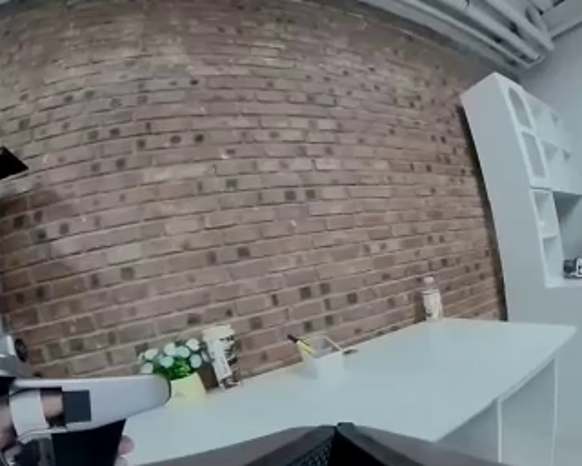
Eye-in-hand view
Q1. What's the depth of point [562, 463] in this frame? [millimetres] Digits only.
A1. 587

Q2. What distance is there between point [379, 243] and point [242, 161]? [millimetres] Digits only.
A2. 599

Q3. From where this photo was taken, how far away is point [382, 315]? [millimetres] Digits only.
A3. 1002

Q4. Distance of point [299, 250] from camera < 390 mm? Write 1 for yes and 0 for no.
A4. 0

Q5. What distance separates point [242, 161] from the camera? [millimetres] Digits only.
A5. 976

